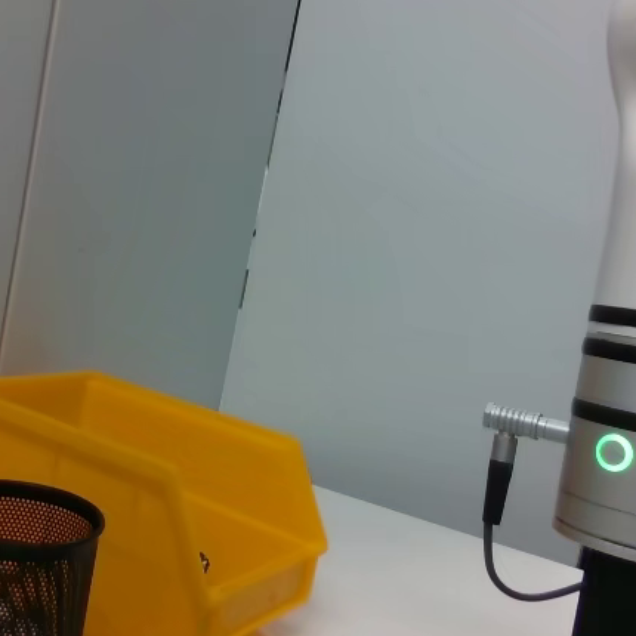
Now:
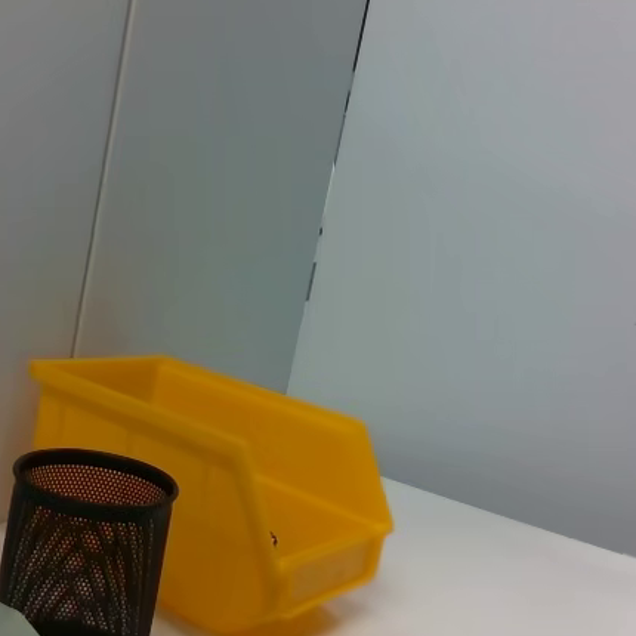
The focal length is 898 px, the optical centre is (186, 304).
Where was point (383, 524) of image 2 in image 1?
[317, 544]
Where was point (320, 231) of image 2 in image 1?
[253, 233]
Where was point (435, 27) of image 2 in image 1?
[365, 33]
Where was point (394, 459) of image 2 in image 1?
[327, 467]
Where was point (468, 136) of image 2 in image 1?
[398, 143]
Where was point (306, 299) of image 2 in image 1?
[240, 307]
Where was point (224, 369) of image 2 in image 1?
[156, 380]
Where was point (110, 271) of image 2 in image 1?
[35, 284]
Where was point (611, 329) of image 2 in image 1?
[538, 335]
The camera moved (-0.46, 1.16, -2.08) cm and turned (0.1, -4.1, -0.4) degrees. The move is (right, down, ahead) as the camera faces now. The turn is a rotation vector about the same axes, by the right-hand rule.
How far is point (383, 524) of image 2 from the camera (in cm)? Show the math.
Match in image 1: (317, 544)
Lens distortion: small
With the camera's turn undone = (317, 544) rotated by (-0.1, 4.1, 0.4) degrees = (382, 550)
Disparity in y = 550 − 524 = 26 px
Pixels from centre = 550 − 304 = 246 px
Depth = (focal length × move down − pixels from centre × move ahead) ÷ disparity = (898 × 1.16 − 246 × (-2.08)) ÷ 26 = (1041.68 − (-511.68)) ÷ 26 = 1553.36 ÷ 26 = 59.7 cm
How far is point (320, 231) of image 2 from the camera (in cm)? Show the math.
Match in image 1: (253, 233)
Lens distortion: small
With the camera's turn undone = (253, 233) rotated by (-0.1, 4.1, 0.4) degrees = (319, 235)
Disparity in y = 235 − 231 = 4 px, too small to triangulate
Estimated depth ≈ 98.5 cm
